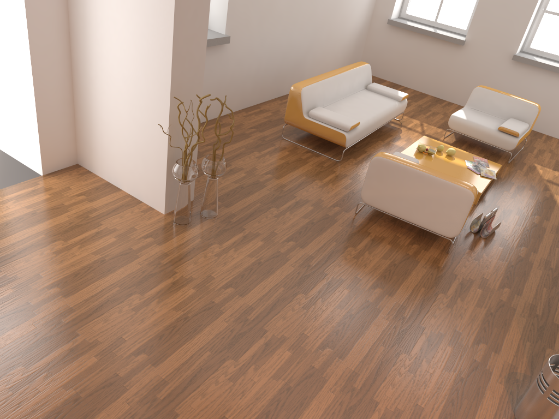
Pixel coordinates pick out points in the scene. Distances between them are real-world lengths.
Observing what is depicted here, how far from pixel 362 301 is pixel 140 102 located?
7.34 ft

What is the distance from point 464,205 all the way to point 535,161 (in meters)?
3.26

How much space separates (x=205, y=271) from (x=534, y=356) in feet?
7.77

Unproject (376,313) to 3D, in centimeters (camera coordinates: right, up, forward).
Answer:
(69, -74, 344)

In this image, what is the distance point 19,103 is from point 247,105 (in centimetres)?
299

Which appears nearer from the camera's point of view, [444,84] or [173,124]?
[173,124]

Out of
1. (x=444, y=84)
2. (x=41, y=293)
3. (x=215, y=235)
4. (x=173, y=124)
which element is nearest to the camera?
(x=41, y=293)

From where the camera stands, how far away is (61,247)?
3.47m

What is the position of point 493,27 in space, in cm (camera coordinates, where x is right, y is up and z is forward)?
(329, 280, 744)

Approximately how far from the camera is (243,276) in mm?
3533

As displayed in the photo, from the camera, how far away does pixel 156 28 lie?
3322mm

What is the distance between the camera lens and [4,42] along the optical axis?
3804 millimetres

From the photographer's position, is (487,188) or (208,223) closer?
(208,223)

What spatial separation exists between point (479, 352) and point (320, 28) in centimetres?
534

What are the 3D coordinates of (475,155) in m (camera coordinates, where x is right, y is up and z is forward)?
(2.38, 0.65, 5.89)

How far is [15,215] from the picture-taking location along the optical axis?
12.1 feet

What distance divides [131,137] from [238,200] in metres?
1.08

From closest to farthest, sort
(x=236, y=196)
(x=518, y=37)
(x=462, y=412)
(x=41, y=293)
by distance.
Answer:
(x=462, y=412) → (x=41, y=293) → (x=236, y=196) → (x=518, y=37)

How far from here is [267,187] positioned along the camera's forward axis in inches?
185

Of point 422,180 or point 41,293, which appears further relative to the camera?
point 422,180

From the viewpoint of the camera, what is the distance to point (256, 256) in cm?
376

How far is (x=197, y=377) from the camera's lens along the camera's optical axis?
274 centimetres

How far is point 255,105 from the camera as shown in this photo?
652cm
